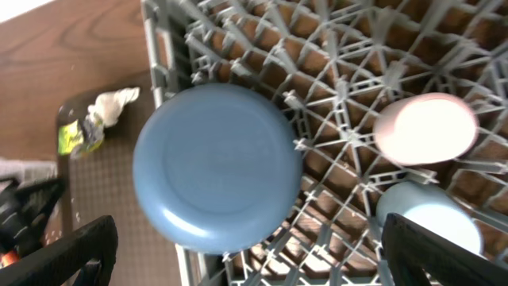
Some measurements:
If you set the blue plate located at (217, 168) next to the pink cup on a table, which would be smaller?
1) the blue plate 2) the pink cup
2
In camera depth, does carrying the pink cup to the grey rack located at (336, 56) take it farther from the lens or closer to the lens?
1) closer 2) farther
2
Which direction, right or left, would a robot push the pink cup to get it to the grey rack located at (336, 56)?
1) left 2) right
1
